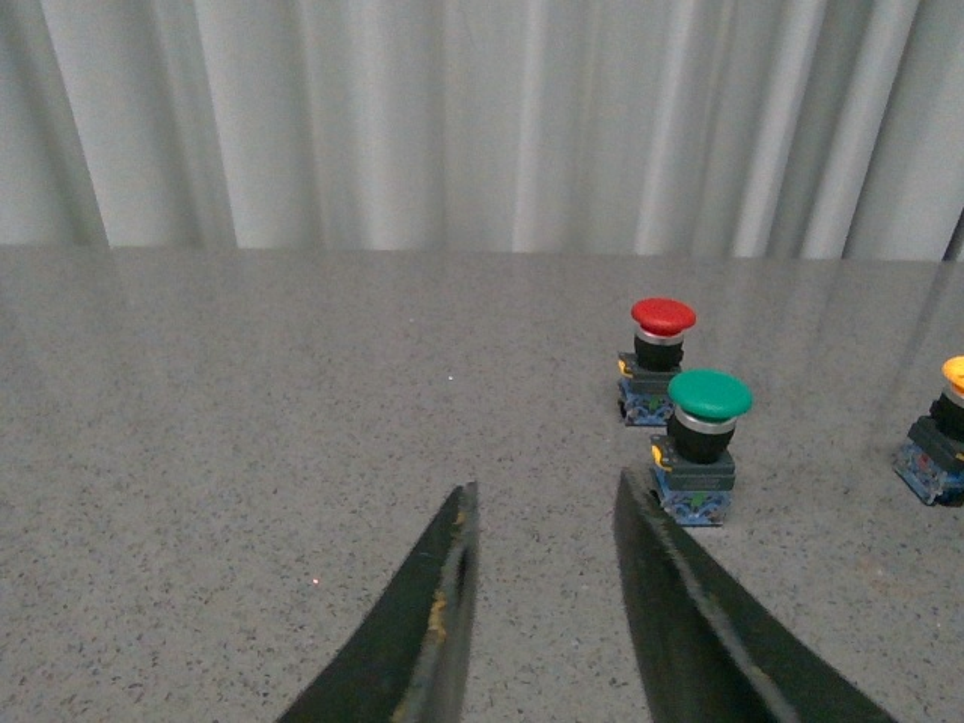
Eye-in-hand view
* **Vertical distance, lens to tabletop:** 0.219 m
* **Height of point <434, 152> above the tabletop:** 0.100 m
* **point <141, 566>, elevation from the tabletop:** 0.000 m
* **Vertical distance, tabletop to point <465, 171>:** 0.080 m
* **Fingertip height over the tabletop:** 0.150 m
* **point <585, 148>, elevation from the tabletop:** 0.106 m
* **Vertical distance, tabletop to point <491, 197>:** 0.055 m
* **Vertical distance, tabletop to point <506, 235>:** 0.016 m
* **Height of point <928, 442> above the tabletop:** 0.030 m
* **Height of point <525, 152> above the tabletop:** 0.105 m
